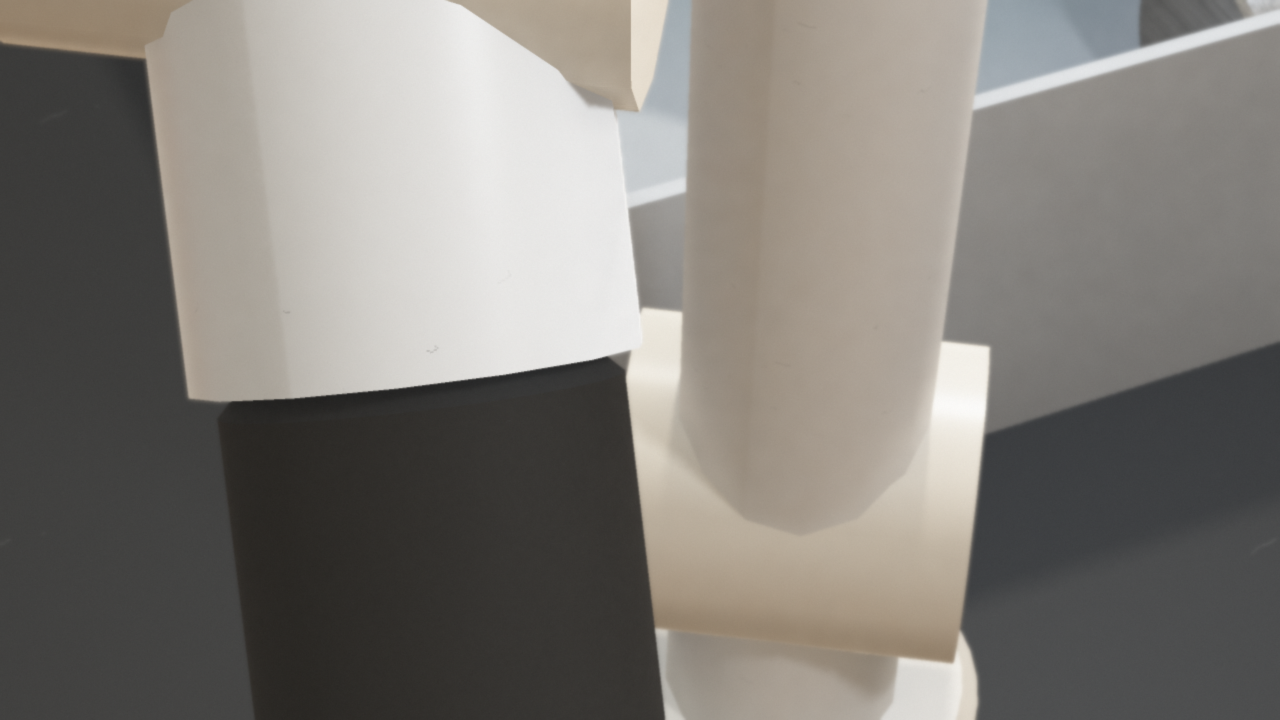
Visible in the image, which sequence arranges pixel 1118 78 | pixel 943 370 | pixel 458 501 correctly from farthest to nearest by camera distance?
pixel 1118 78, pixel 943 370, pixel 458 501

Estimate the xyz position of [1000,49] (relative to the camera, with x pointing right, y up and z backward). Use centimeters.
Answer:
(10.5, 9.1, -101.3)

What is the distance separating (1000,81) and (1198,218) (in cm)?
13.2

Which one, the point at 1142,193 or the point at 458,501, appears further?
the point at 1142,193

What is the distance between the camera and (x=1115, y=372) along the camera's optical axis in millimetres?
916

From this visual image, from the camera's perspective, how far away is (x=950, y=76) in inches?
24.46

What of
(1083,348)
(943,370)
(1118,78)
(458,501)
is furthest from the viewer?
(1083,348)

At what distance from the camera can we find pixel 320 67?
0.381 meters

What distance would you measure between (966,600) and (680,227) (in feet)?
0.440

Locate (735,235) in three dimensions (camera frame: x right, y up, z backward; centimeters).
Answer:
(1.8, 2.4, -65.7)

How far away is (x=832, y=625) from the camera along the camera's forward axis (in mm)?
742

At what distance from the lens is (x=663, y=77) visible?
100.0 centimetres

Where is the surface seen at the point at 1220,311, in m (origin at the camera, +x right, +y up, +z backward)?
(0.154, 0.013, -0.916)

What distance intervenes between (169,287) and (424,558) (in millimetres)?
564

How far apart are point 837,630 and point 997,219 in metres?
0.149

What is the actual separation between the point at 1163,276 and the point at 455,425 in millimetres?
533

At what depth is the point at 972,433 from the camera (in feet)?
2.392

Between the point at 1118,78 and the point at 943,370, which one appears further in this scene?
the point at 1118,78

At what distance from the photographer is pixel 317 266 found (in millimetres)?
383

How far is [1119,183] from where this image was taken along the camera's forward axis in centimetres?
86.1

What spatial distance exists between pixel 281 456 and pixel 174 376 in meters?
0.532

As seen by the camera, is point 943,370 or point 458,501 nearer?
point 458,501

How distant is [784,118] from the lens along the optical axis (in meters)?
0.621
